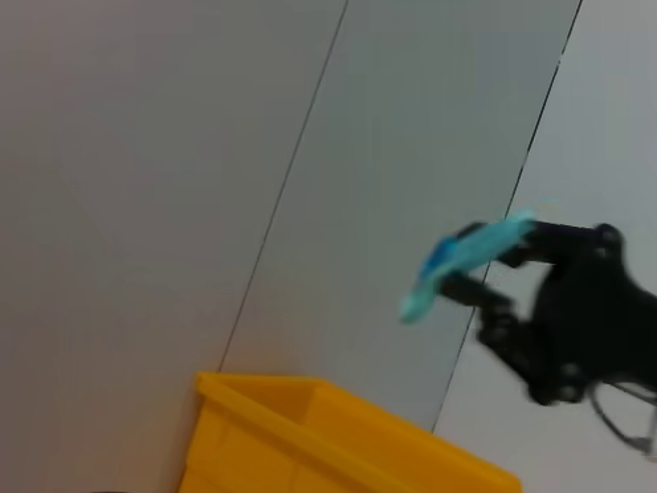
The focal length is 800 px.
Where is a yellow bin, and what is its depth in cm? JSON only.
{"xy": [294, 460], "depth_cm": 48.4}
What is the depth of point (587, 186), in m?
0.861
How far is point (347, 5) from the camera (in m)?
0.560
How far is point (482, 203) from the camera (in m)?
0.834
